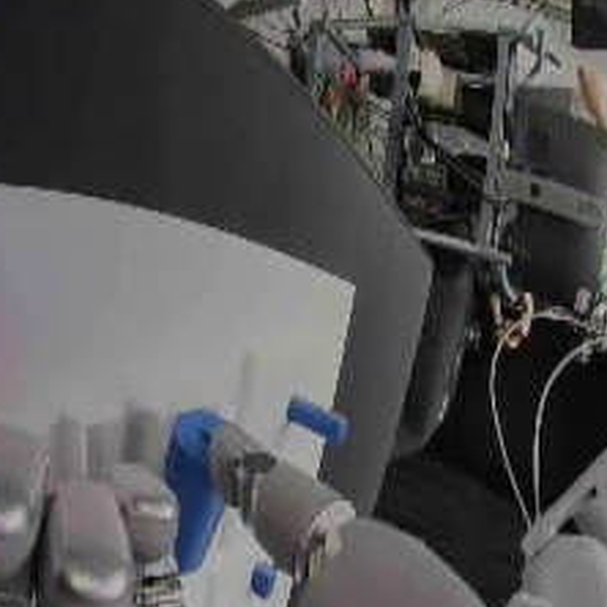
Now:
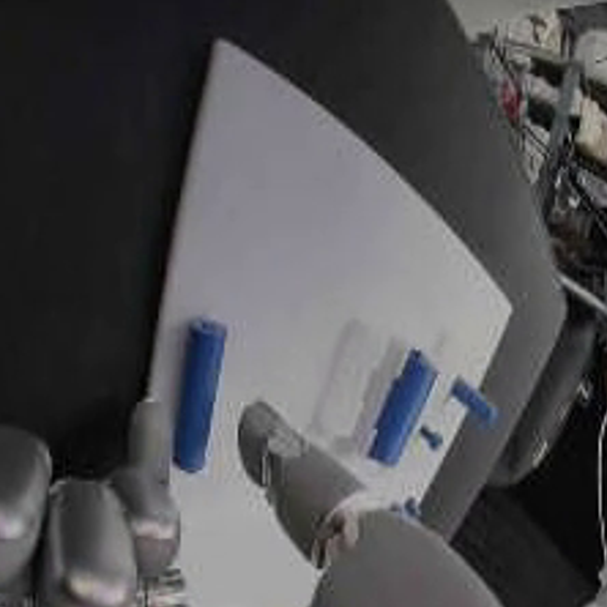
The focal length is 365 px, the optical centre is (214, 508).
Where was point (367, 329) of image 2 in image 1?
[101, 418]
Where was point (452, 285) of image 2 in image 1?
[243, 296]
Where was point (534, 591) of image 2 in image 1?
[469, 537]
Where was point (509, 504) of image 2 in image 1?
[426, 463]
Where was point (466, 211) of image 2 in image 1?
[237, 194]
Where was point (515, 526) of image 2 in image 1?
[436, 482]
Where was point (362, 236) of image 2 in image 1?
[31, 309]
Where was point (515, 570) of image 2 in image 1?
[446, 524]
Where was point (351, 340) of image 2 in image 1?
[76, 446]
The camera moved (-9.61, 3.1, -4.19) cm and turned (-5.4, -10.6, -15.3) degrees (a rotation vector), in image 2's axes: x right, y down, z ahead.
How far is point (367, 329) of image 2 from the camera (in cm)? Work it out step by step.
Same point in image 1: (101, 418)
Lens distortion: too large to triangulate
Depth by eye ≈ 18.8 cm
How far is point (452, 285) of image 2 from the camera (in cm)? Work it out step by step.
Same point in image 1: (243, 296)
Lens distortion: too large to triangulate
Depth by eye ≈ 21.0 cm
